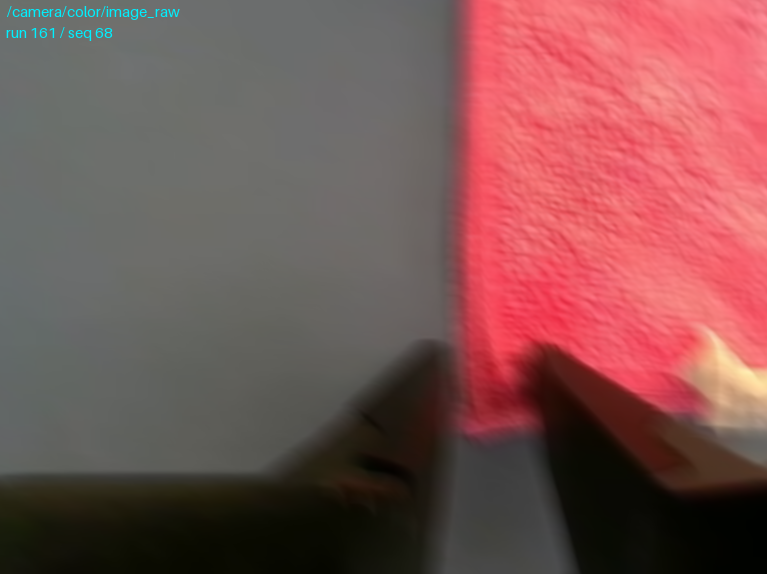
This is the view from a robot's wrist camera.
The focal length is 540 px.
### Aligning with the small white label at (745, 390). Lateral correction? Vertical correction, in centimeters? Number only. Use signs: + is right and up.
(+5.6, -0.7)

